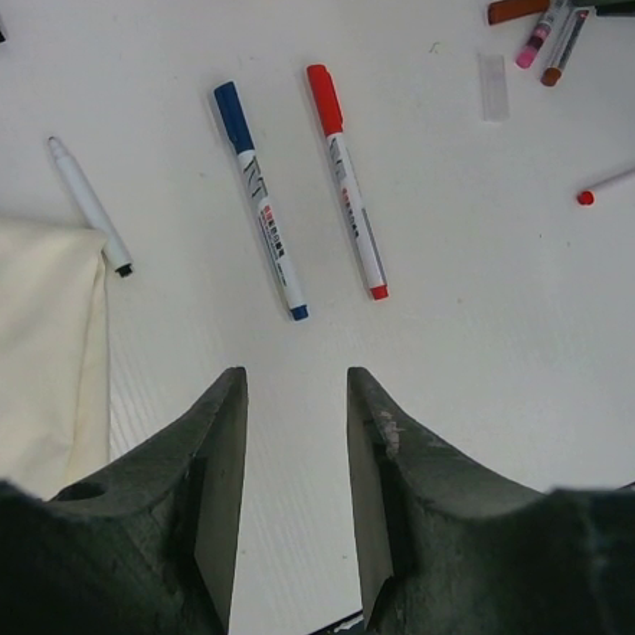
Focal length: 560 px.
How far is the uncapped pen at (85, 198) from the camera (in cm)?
30.1
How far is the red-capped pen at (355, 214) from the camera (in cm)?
32.1
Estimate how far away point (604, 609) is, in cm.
3.0
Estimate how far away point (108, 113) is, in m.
0.308
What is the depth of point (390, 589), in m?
0.073
